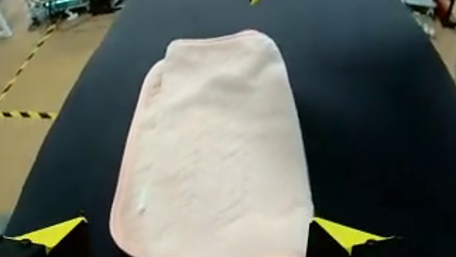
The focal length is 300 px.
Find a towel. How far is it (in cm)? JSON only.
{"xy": [219, 150], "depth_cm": 34.5}
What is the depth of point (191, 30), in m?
0.554
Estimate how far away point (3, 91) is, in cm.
181.7
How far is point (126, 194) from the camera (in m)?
0.327
